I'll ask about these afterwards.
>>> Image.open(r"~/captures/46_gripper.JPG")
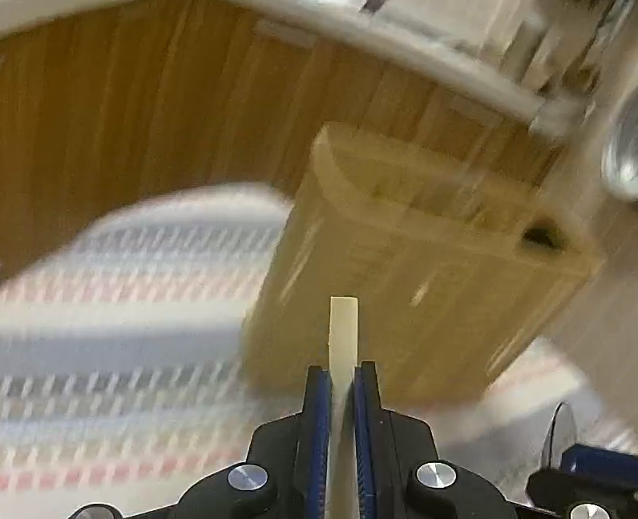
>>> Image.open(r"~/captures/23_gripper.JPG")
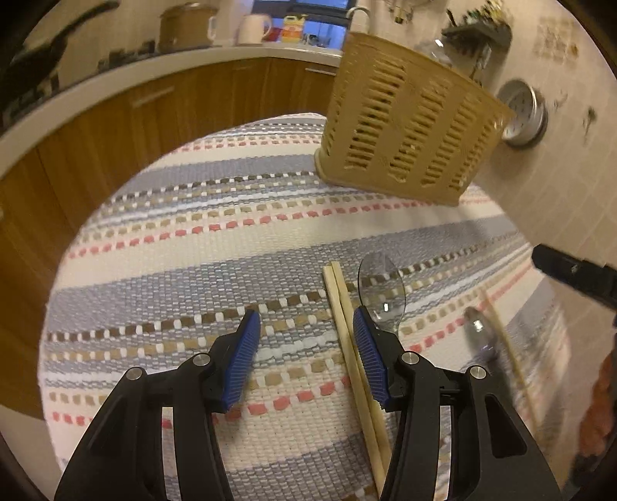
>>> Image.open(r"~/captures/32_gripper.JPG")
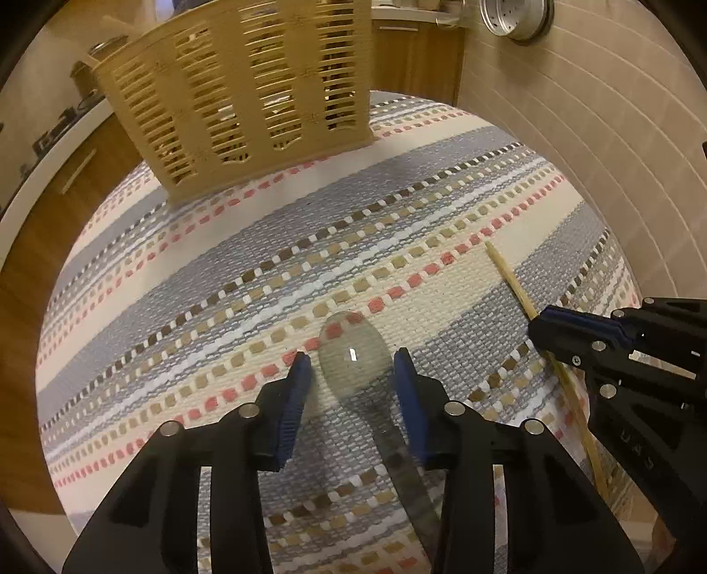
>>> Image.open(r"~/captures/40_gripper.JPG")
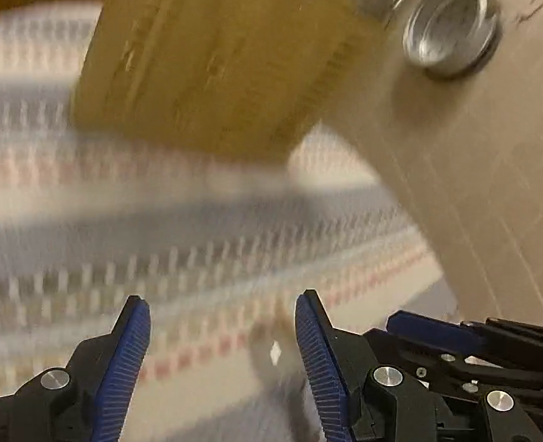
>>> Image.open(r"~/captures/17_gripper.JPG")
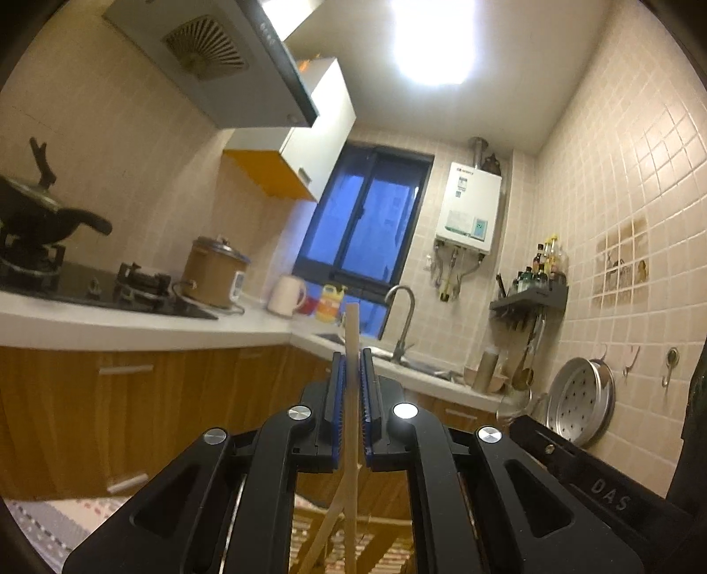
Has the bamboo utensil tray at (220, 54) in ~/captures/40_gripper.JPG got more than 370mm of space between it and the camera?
no
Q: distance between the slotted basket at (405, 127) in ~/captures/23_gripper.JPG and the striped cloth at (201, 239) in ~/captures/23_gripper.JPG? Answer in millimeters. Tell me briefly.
Roughly 191mm in a straight line.
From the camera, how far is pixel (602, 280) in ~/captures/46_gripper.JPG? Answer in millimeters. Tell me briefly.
864mm, roughly.
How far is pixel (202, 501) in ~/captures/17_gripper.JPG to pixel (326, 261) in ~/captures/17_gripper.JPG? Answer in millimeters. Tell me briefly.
Roughly 1807mm in a straight line.
